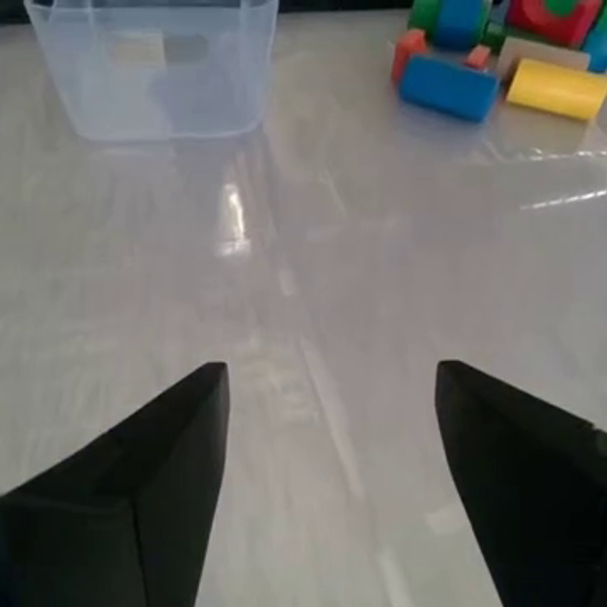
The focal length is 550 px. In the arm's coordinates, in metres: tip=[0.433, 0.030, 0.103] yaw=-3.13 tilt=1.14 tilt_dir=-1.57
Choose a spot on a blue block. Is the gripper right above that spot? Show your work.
Blue block: pixel (454, 90)
Spot straight below the gripper: (300, 579)
Error right in the image ≈ 0.113 m
Error up in the image ≈ 0.309 m
Image right, in the arm's axes = (cos(yaw), sin(yaw)) = (cos(-3.13), sin(-3.13)) = (-1.000, -0.012)
Image up, in the arm's axes = (-sin(yaw), cos(yaw)) = (0.012, -1.000)
Move = error right × image right + error up × image up = 0.113 × (-1.000, -0.012) + 0.309 × (0.012, -1.000) = (-0.109, -0.310) m
Goal = tip + move = (0.433, 0.030) + (-0.109, -0.310) = (0.324, -0.280) m
Distance to move = √((-0.109)² + (-0.310)²) = 0.329 m
Lined up (within 0.02 m)? 0.329 ≥ 0.02, so no
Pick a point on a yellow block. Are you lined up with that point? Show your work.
Yellow block: pixel (555, 90)
Spot straight below the gripper: (300, 579)
Error right in the image ≈ 0.186 m
Error up in the image ≈ 0.314 m
Image right, in the arm's axes = (cos(yaw), sin(yaw)) = (cos(-3.13), sin(-3.13)) = (-1.000, -0.012)
Image up, in the arm's axes = (-sin(yaw), cos(yaw)) = (0.012, -1.000)
Move = error right × image right + error up × image up = 0.186 × (-1.000, -0.012) + 0.314 × (0.012, -1.000) = (-0.182, -0.316) m
Goal = tip + move = (0.433, 0.030) + (-0.182, -0.316) = (0.251, -0.286) m
Distance to move = √((-0.182)² + (-0.316)²) = 0.365 m
Lined up (within 0.02 m)? 0.365 ≥ 0.02, so no
